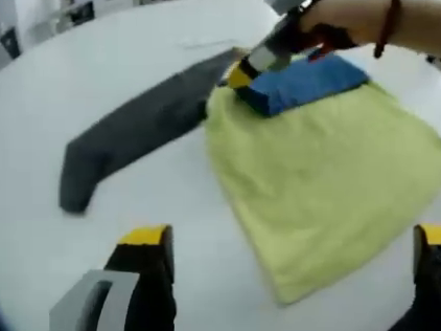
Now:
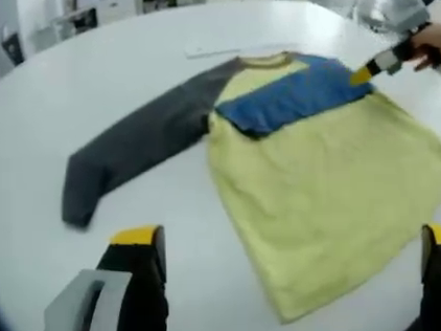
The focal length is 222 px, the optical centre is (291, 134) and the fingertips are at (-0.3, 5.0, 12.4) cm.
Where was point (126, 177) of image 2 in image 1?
[124, 163]
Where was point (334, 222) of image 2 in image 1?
[331, 207]
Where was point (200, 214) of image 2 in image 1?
[198, 197]
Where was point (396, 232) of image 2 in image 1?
[392, 218]
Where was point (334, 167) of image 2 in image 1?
[330, 153]
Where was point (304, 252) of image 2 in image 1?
[302, 236]
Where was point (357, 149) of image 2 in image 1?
[353, 137]
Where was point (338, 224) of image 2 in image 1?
[334, 209]
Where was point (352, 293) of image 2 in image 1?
[350, 277]
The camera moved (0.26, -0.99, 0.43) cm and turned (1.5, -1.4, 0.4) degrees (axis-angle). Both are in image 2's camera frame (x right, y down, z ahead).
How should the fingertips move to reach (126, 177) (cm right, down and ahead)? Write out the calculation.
Match in image 1: (124, 163)
Lens distortion: too large to triangulate
Estimated depth ≈ 20.1 cm
Right of the camera ≈ -19.1 cm
Down from the camera ≈ 5.0 cm
From the fingertips = (right, down, depth) − fingertips = (-19.1, 5.0, 20.1) − (-0.3, 5.0, 12.4) = (-18.8, 0.0, 7.7) cm
Would closing now pinch that exact spot? no
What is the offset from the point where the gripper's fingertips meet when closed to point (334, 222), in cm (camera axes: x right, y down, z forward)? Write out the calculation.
Match in image 1: (331, 207)
Lens distortion: small
With the camera's turn undone = (331, 207) rotated by (-1.5, 1.4, -0.4) degrees = (338, 214)
Parallax in y = 214 − 222 = -8 px, too small to triangulate
Estimated depth ≈ 21.2 cm
Right of the camera ≈ 4.4 cm
Down from the camera ≈ 9.0 cm
From the fingertips = (right, down, depth) − fingertips = (4.4, 9.0, 21.2) − (-0.3, 5.0, 12.4) = (4.7, 4.0, 8.8) cm
Would closing now pinch that exact spot? no
